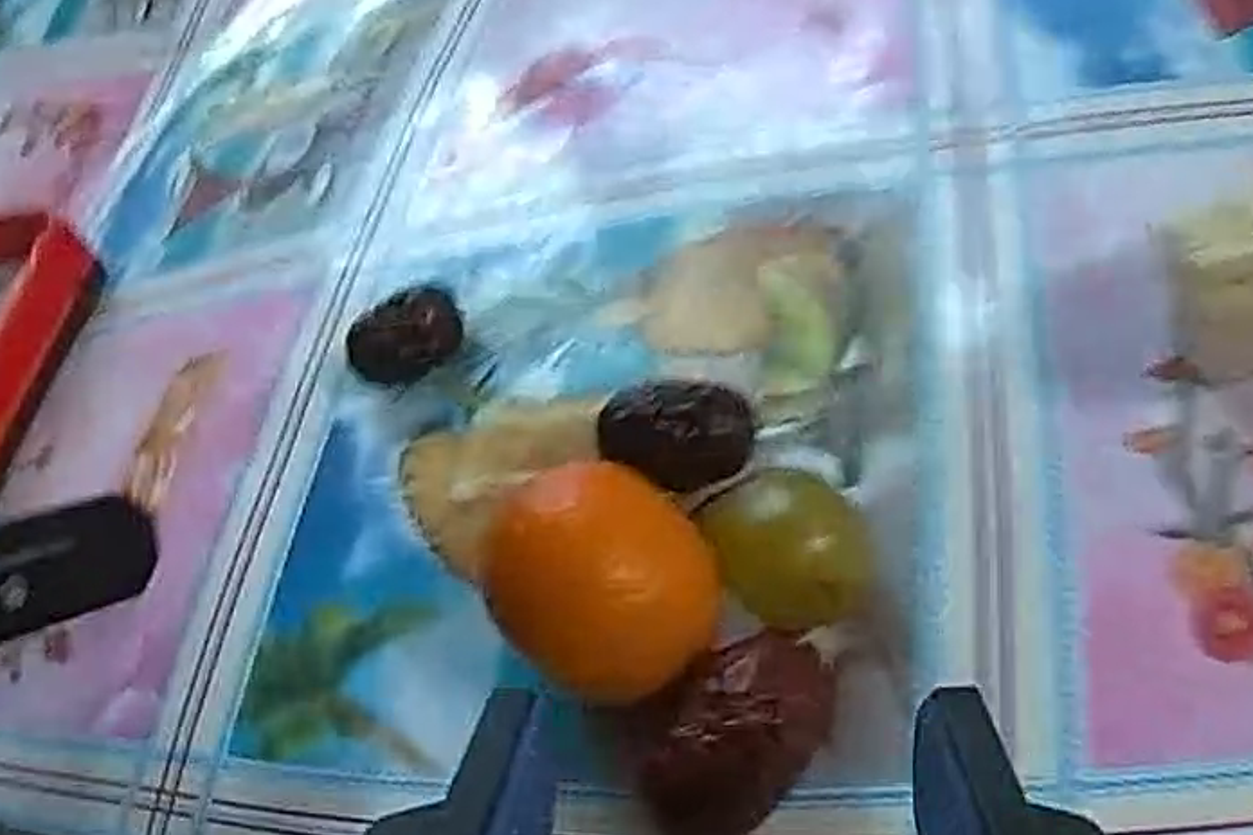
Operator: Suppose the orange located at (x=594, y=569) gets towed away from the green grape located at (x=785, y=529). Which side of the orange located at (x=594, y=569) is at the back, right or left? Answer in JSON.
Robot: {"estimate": "right"}
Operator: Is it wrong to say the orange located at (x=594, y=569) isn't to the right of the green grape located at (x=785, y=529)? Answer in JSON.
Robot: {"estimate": "no"}
